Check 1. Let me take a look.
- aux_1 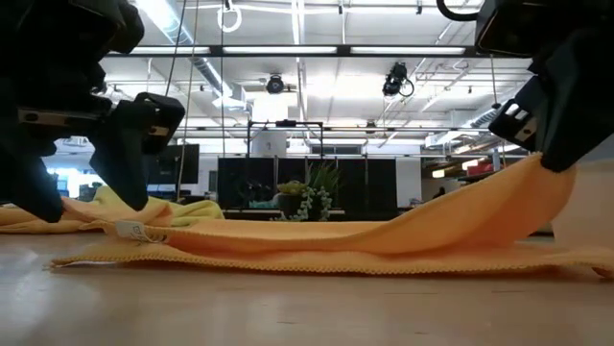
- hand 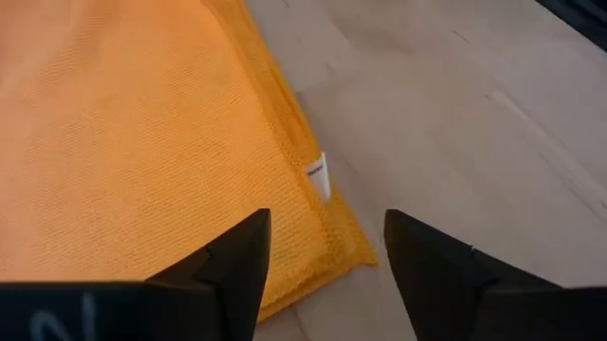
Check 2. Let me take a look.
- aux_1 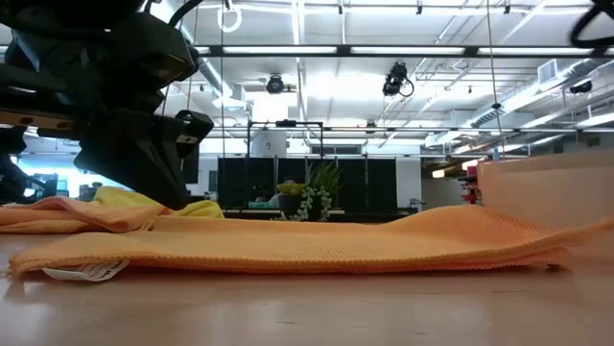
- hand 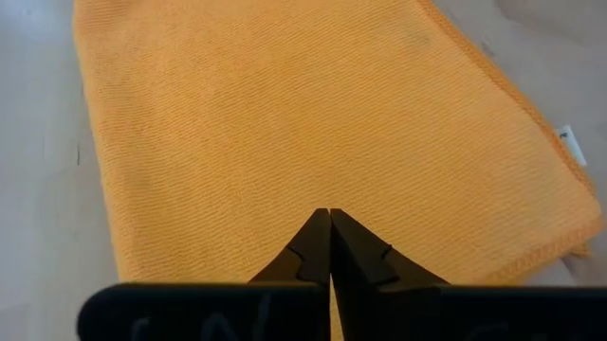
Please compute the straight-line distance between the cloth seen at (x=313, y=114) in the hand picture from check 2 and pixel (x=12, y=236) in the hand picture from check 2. They're about 6.7 in apart.
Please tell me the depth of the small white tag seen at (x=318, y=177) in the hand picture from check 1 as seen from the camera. Roughly 5.6 in.
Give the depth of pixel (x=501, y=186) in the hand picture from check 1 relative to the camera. Depth: 5.4 in.
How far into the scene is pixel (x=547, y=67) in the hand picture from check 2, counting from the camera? 6.1 in.
